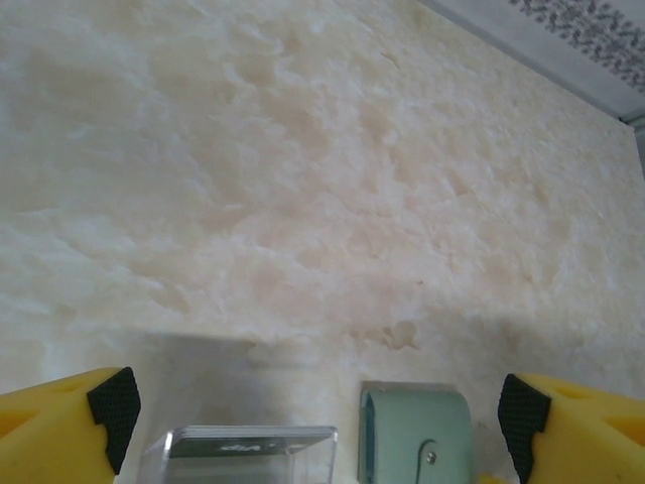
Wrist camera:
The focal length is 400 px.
does the surface at (471, 84) sit closer to the lens than the surface at (18, 151) does
Yes or no?

No

How far is the surface at (387, 421) from where the picture was taken in mm? Tell me briefly.

Estimated at 313mm.

I'd like to know the distance between the surface at (538, 422) and the surface at (152, 290). I need it in mm. Tell me briefly.

Approximately 250mm.

Is the separation between the surface at (136, 76) and the camera under 130mm? Yes or no?

No

Report the point-to-point distance between the surface at (557, 190) and the surface at (387, 421). I need it in mm. Tell me briefly.

roughly 444mm

